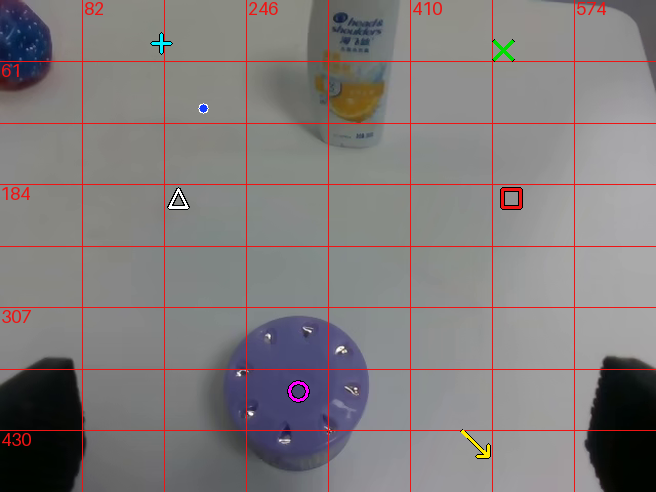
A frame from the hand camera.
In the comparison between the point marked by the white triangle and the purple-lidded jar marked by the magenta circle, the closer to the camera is the purple-lidded jar marked by the magenta circle.
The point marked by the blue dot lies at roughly 54.3cm from the camera.
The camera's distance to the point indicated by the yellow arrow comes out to 33.6cm.
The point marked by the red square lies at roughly 48.6cm from the camera.
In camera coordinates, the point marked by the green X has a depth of 64.5cm.
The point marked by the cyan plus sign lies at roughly 61.1cm from the camera.
